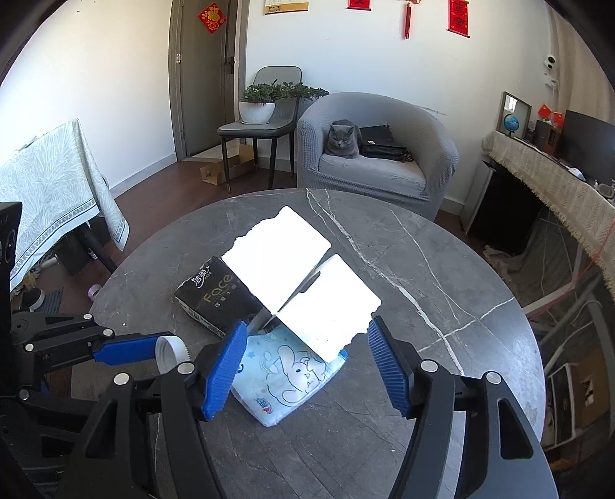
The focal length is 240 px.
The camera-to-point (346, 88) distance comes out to 120.8 cm.
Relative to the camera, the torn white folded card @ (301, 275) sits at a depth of 16.6 cm.
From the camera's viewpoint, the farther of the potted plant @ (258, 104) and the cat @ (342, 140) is the potted plant.
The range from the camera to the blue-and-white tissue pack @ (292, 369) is 14.1 cm.
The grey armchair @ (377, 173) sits 92.9 cm from the camera.
